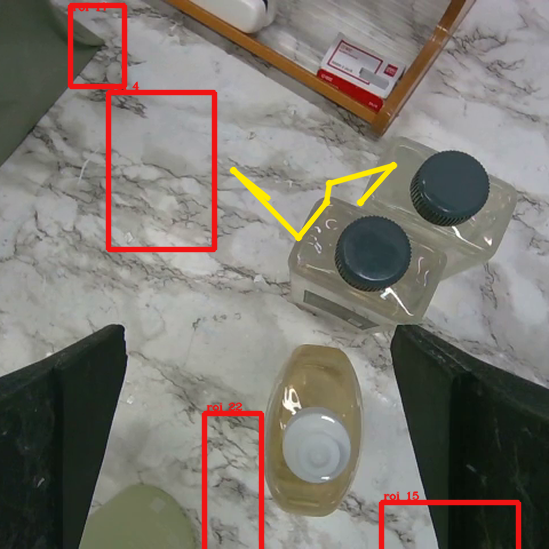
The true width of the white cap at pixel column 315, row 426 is 30 mm.
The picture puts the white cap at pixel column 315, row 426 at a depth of 197 mm.
